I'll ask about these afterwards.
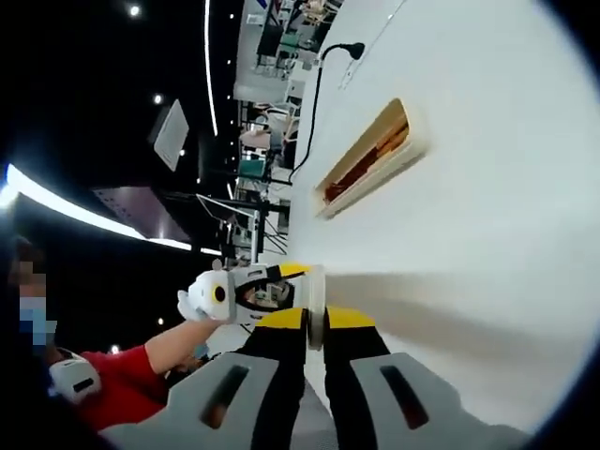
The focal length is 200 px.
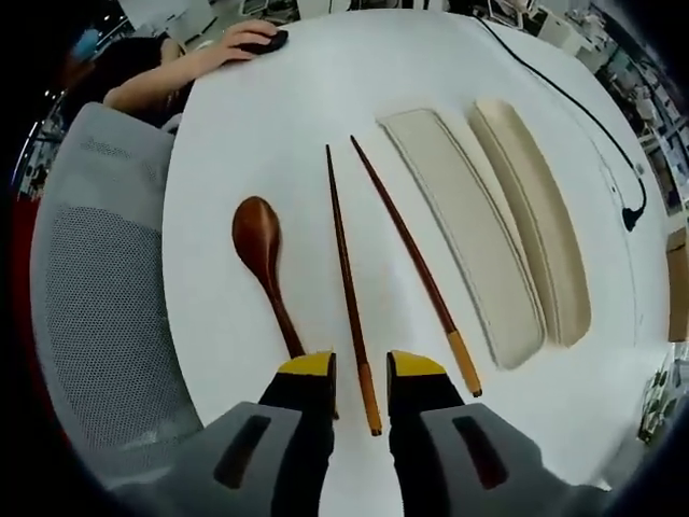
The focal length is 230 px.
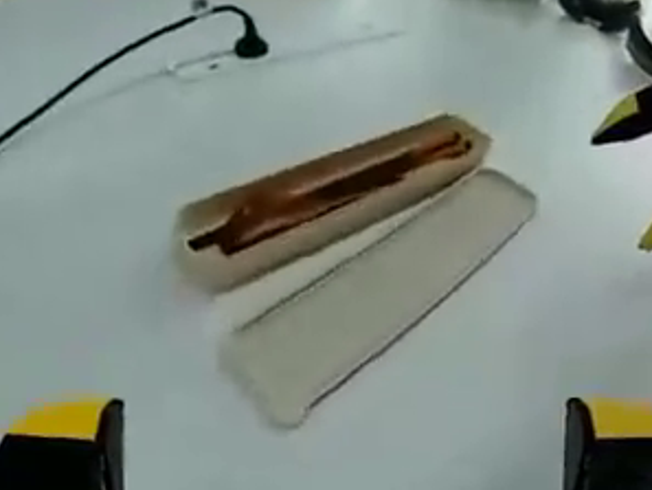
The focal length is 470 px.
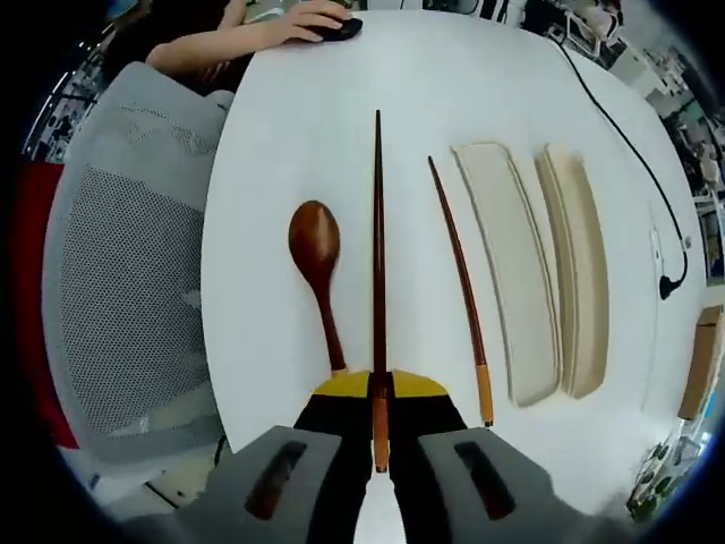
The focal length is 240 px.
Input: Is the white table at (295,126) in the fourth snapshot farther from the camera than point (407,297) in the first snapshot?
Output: yes
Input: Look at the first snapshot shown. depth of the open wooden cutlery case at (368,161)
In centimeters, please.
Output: 20.8
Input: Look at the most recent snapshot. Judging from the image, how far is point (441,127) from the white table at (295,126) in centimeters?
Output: 14.2
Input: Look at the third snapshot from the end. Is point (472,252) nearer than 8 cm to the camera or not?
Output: no
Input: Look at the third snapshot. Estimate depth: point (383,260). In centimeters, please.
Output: 27.7
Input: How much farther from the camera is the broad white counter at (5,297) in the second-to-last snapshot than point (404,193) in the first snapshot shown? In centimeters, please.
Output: 7.3
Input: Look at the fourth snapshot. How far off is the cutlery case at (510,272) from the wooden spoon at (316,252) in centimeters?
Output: 15.1
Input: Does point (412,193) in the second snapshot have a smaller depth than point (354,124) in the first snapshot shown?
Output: yes
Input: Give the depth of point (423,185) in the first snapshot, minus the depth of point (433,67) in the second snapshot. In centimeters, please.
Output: -6.1
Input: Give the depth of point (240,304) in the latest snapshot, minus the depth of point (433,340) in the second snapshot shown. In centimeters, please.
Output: 3.5
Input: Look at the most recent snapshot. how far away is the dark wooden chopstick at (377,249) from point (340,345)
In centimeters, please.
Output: 7.5
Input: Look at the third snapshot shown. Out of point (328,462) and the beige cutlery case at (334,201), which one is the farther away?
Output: beige cutlery case at (334,201)
